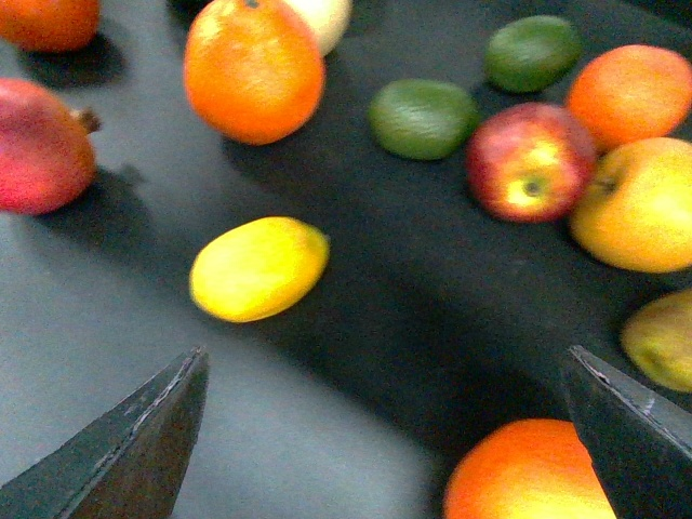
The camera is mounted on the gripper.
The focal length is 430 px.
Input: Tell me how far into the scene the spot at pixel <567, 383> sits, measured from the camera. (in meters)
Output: 0.099 m.
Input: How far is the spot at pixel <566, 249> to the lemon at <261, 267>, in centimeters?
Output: 22.2 cm.
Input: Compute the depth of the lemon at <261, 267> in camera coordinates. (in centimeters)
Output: 23.5 cm.
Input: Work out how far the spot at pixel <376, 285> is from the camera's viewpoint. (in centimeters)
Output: 28.7 cm.
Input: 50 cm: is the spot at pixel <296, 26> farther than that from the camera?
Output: Nope.
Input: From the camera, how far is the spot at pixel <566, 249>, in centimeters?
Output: 31.3 cm.
